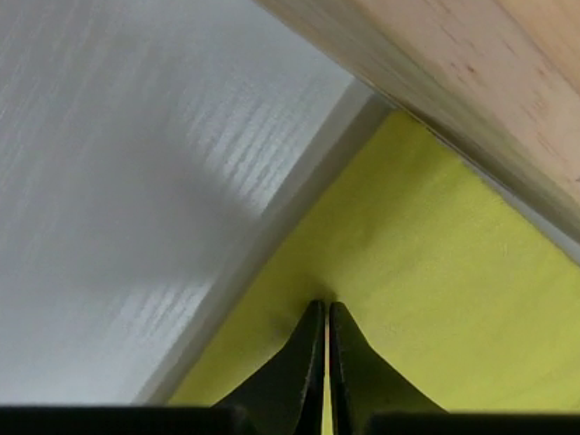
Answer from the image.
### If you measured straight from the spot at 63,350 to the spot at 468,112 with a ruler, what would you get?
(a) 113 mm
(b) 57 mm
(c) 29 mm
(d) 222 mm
(a)

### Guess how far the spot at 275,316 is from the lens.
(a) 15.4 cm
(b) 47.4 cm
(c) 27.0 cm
(a)

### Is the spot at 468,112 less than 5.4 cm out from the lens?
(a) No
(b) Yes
(a)

